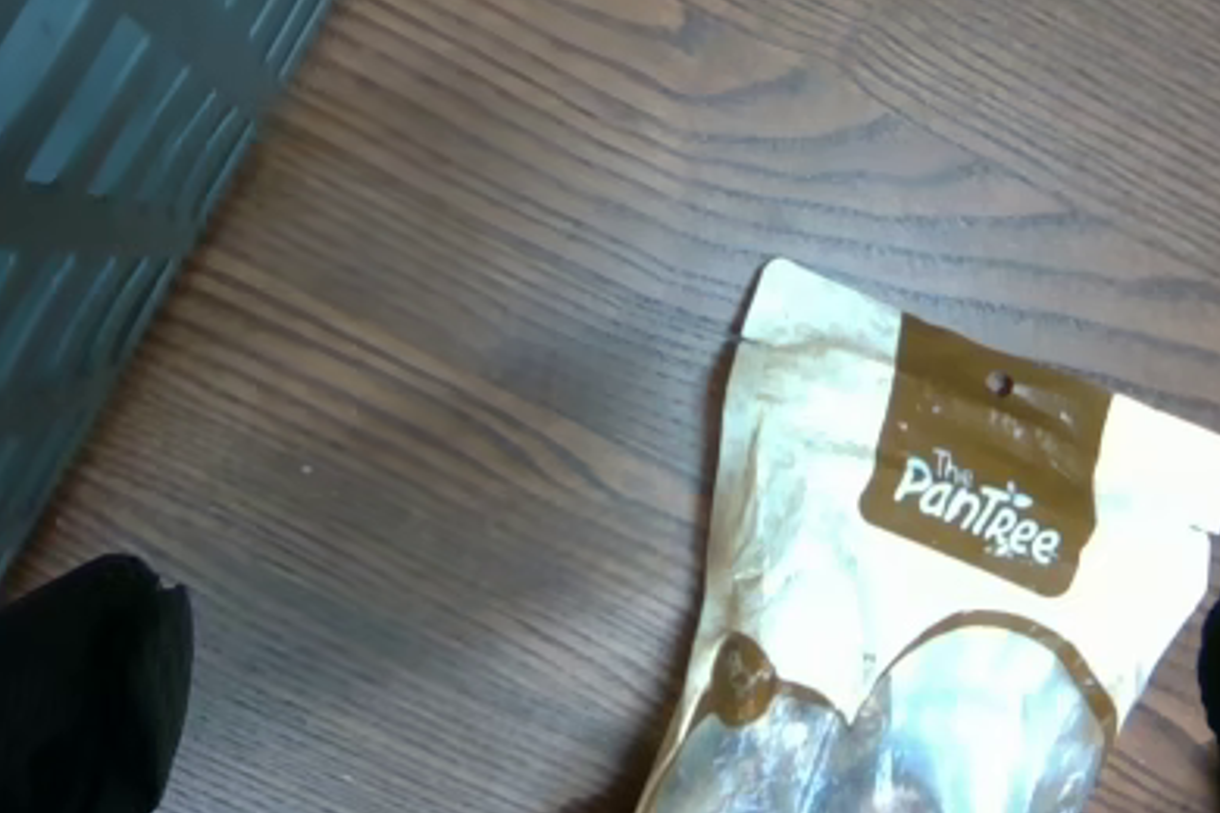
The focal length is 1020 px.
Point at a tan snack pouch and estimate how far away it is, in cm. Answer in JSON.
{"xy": [974, 508], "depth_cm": 27.7}
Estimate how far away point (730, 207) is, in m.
0.296
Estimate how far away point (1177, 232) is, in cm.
31.3
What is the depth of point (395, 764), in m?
0.275
